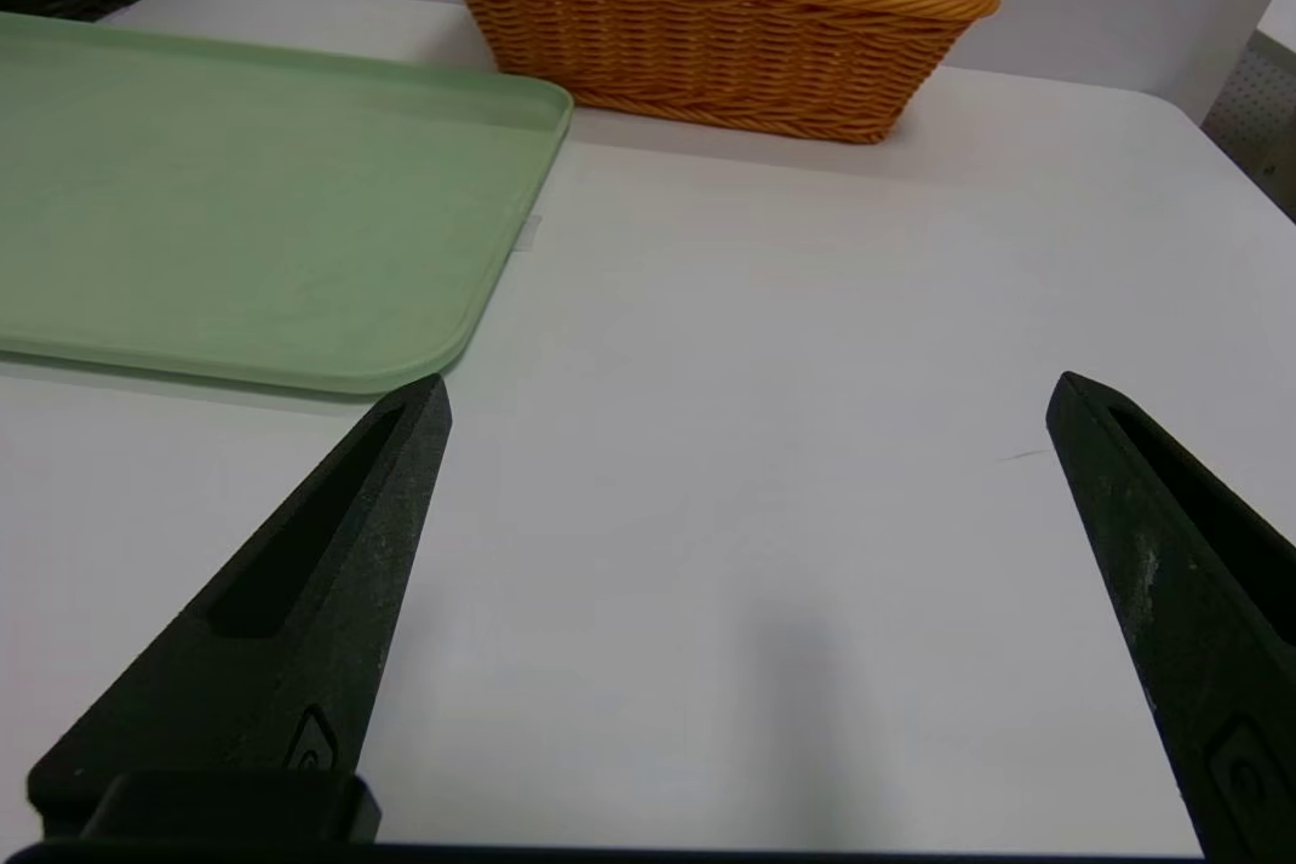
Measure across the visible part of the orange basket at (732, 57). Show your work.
Physical span ≈ 23.9 cm
Edge pixels: (498, 67), (935, 67)
Span in the image = 935 − 498 = 437 px
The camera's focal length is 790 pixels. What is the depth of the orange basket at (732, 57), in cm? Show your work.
Depth = focal length × physical span ÷ span in the image = 790 × 23.9 ÷ 437 = 43.2 cm
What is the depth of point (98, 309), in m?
0.28
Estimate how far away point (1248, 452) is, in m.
0.28
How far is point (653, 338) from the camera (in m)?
0.30
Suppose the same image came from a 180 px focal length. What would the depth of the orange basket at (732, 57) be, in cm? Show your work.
Depth = focal length × physical span ÷ span in the image = 180 × 23.9 ÷ 437 = 9.8 cm
